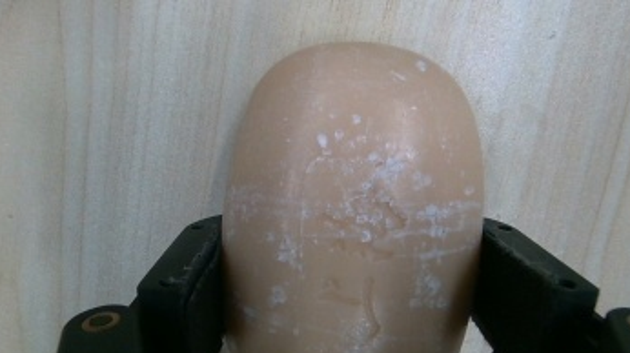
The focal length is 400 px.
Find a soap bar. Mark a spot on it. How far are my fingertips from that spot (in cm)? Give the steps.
Where the fingertips would meet: pixel (345, 244), depth ≈ 11.4 cm
Soap bar: pixel (352, 213), depth ≈ 7.1 cm
Forward = object depth − fingertip depth = 7.1 − 11.4 = -4.3 cm
Right of the fingertips ≈ -0.2 cm
Down from the fingertips ≈ -0.8 cm
Total distance = √(forward² + right² + down²) = √((-4.3)² + (-0.2)² + (-0.8)²) = 4.4 cm
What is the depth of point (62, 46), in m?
0.098
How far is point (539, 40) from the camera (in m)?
0.099
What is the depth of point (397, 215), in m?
0.071
